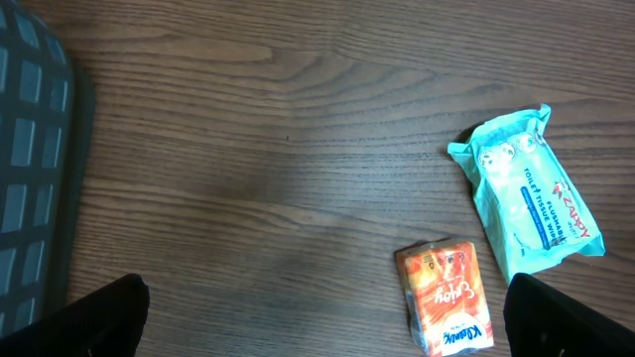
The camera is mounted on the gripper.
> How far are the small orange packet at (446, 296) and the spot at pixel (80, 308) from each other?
21.8 centimeters
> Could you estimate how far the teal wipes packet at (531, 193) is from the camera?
22.8 centimeters
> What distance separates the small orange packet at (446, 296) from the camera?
22.6 centimeters
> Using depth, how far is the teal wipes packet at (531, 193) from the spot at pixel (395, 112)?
11.4 centimeters
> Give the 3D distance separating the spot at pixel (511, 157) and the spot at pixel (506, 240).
6.0 centimeters
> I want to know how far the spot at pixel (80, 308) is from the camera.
7.1 centimeters
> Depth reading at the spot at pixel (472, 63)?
26.0 centimeters
